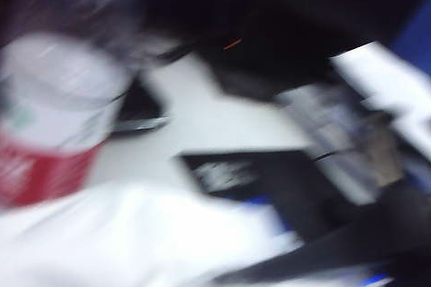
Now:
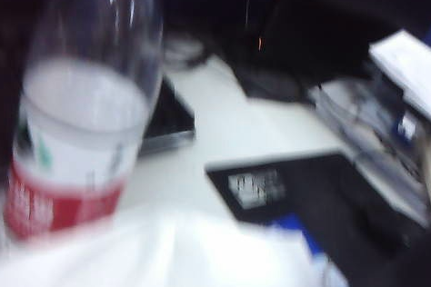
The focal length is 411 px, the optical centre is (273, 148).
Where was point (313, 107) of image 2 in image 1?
[283, 108]
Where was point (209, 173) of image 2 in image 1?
[180, 157]
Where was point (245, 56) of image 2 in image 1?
[221, 56]
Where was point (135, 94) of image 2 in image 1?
[112, 67]
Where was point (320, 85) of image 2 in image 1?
[291, 88]
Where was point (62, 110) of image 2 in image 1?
[44, 77]
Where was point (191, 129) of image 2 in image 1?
[164, 116]
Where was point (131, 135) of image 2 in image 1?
[107, 103]
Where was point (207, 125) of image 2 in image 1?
[181, 115]
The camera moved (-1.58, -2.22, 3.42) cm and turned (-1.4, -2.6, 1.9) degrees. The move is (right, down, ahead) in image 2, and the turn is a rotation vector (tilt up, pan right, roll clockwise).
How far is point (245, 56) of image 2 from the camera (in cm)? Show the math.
In image 1: (221, 56)
Lens distortion: small
With the camera's turn undone = (221, 56) rotated by (1.4, 2.6, -1.9) degrees = (236, 47)
Parallax in x = 236 - 245 = -9 px, too small to triangulate
Depth ~ 62.5 cm
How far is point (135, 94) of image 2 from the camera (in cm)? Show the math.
In image 1: (112, 67)
Lens distortion: small
With the camera's turn undone = (112, 67) rotated by (1.4, 2.6, -1.9) degrees = (130, 63)
Parallax in y = 63 - 94 = -31 px
Pixels from centre = 63 - 148 = -85 px
Depth = (focal length * move down - pixels from centre * move ahead) / parallax = (411 * (-2.22) - (-85) * 3.42) / (-31) = (-912.42 - (-290.7)) / (-31) = -621.72 / (-31) = 20.1 cm
